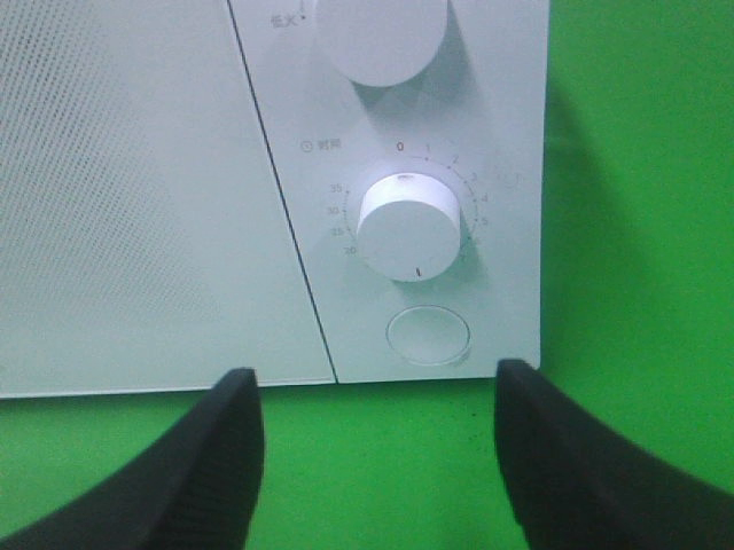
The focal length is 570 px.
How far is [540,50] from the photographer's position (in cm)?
17.2

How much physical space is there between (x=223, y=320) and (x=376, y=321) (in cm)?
6.8

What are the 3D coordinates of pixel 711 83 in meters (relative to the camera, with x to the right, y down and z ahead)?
(0.317, -0.158, 0.533)

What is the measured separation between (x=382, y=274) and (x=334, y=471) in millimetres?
91

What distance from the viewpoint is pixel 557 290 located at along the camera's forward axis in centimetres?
32.0

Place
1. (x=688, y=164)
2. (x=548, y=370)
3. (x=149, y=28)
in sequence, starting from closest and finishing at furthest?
(x=149, y=28)
(x=548, y=370)
(x=688, y=164)

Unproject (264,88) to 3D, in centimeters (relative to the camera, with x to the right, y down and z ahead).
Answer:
(-3.3, -5.4, 18.8)

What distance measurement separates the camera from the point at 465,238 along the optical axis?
0.702 ft

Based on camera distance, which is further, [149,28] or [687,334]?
[687,334]

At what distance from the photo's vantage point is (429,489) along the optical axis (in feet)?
0.752

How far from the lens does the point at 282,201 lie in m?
0.214

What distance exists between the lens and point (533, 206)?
0.204 meters

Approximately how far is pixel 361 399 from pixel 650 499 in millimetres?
204

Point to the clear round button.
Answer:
[430,337]

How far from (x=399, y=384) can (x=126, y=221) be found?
14.3cm

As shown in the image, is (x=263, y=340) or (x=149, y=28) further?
(x=263, y=340)

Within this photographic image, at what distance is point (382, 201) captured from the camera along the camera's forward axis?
0.192 m

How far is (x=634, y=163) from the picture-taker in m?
0.433
